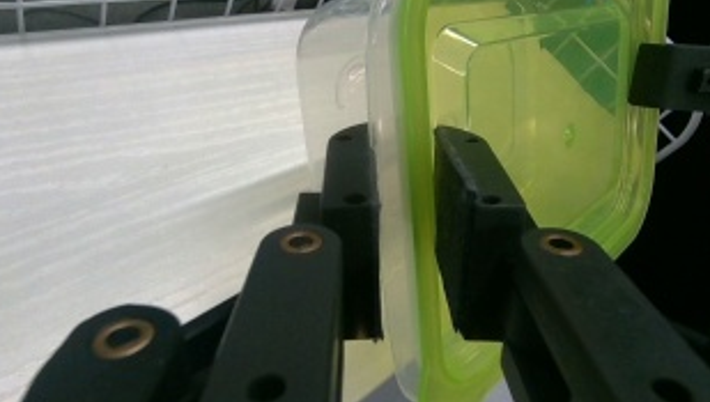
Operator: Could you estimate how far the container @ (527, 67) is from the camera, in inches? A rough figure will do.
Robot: about 7 in
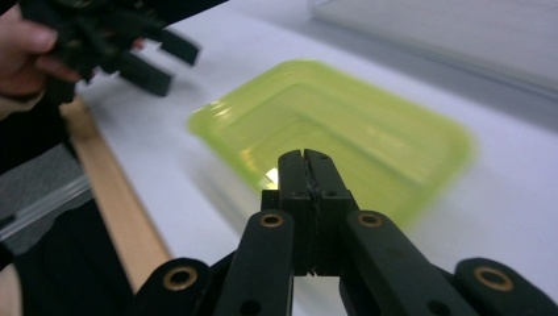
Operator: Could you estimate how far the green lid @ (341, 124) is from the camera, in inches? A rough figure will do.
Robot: about 10 in
